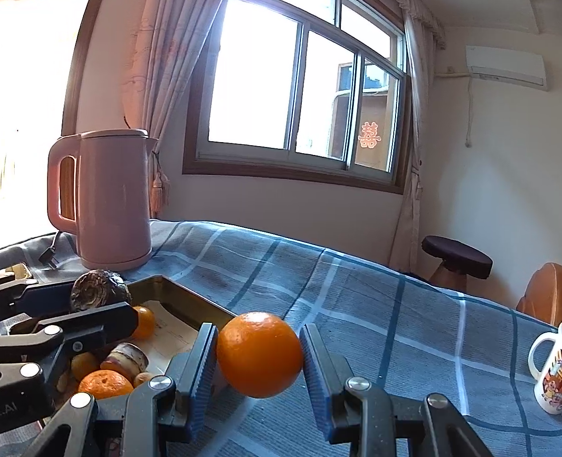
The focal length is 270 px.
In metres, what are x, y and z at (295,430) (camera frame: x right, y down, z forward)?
(0.015, 0.156, 0.171)

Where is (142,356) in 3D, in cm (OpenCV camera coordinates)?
(-11.7, 10.7, 19.1)

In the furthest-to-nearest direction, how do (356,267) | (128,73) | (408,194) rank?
(408,194) > (128,73) > (356,267)

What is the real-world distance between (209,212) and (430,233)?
2.014 metres

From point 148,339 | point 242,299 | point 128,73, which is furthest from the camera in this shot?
point 128,73

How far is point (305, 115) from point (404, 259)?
1514 mm

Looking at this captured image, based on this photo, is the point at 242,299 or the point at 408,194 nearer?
the point at 242,299

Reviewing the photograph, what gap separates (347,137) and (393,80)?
2.740 ft

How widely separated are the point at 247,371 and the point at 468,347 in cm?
33.8

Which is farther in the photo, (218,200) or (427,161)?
(427,161)

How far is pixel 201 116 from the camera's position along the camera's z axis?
3.701 ft

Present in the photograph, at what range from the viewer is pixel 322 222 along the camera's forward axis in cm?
172.5

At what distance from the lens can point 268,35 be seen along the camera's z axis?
125.8 centimetres

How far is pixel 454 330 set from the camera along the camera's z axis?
296 mm

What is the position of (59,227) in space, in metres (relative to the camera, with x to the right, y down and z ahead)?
(-0.374, -0.015, 0.351)

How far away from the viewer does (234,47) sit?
3.845ft

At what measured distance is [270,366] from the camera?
0.093m

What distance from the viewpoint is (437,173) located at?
2.188 m

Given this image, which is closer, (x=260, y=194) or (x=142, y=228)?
(x=142, y=228)

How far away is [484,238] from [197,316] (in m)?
2.412

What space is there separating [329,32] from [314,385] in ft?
6.299

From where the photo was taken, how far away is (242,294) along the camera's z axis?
1.176 feet

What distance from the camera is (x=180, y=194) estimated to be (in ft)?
3.781
